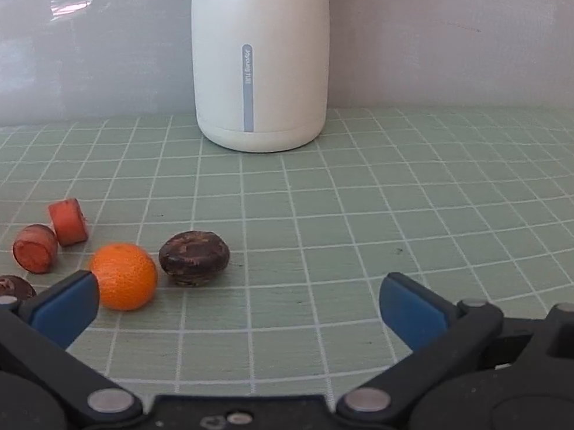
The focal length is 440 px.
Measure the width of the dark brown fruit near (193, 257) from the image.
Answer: The dark brown fruit near (193, 257): about 3.7 cm.
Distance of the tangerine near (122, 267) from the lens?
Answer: Estimated at 22.4 cm.
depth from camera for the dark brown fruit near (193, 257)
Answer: Roughly 24.0 cm from the viewpoint.
